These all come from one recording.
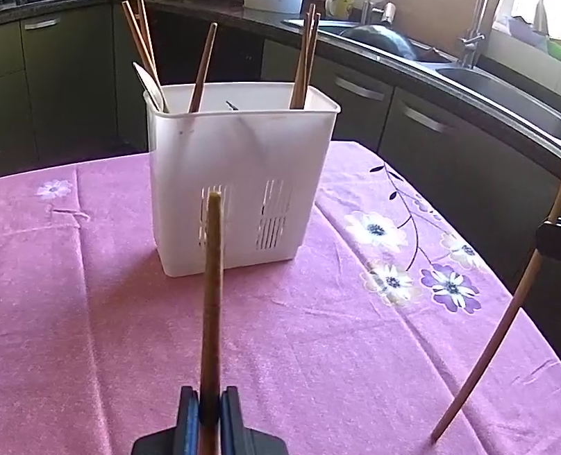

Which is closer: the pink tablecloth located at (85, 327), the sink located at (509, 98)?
pink tablecloth
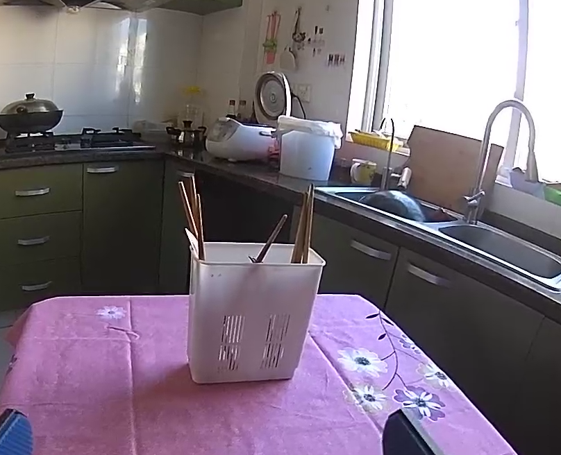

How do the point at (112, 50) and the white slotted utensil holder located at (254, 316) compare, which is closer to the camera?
white slotted utensil holder located at (254, 316)
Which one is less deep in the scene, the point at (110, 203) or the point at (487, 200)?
point at (487, 200)
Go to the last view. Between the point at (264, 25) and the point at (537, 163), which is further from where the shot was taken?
point at (264, 25)
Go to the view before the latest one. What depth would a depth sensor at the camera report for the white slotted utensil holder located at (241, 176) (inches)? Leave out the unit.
12.8
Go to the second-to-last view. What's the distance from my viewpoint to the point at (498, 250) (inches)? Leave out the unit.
31.9
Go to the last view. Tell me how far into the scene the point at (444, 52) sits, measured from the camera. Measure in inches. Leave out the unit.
62.6
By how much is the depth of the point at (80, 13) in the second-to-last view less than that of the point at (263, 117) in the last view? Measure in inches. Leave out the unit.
20.3
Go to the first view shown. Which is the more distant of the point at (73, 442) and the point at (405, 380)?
point at (405, 380)
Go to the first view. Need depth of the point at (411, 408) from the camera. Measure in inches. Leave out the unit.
11.8
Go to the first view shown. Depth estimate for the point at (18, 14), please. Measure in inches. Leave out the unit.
49.0
